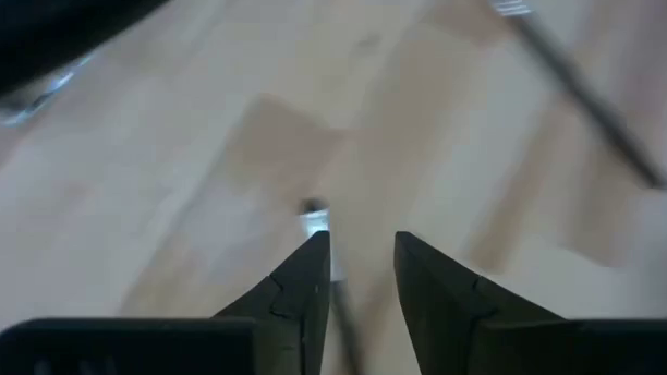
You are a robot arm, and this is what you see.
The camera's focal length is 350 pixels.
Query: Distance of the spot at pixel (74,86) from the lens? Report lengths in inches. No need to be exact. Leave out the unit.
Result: 7
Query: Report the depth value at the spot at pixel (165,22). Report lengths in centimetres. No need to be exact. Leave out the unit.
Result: 18
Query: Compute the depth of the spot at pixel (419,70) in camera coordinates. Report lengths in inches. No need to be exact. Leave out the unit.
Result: 7
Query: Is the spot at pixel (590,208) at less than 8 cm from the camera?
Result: no
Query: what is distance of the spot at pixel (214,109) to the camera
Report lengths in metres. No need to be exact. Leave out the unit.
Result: 0.17
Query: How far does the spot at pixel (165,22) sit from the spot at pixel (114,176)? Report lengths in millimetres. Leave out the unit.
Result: 85
